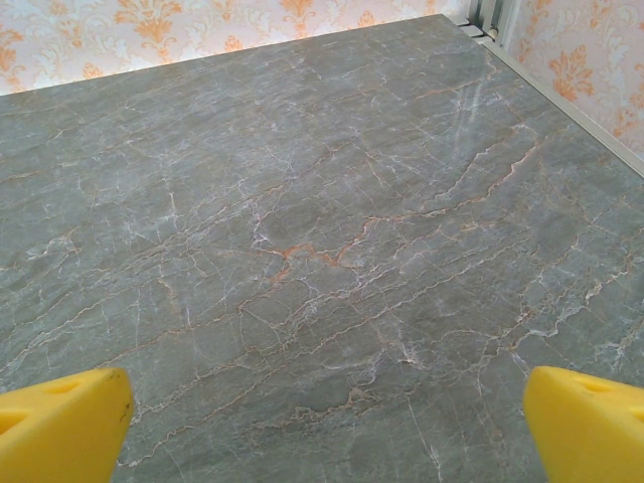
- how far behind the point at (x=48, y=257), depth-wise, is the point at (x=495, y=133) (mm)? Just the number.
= 43
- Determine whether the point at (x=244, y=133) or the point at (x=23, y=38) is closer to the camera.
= point at (x=244, y=133)
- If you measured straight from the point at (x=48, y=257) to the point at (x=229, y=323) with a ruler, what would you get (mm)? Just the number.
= 123
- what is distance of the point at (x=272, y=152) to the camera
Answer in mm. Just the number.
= 271
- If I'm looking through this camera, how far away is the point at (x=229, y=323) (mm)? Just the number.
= 188
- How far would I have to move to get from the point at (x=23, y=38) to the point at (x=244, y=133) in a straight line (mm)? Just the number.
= 247
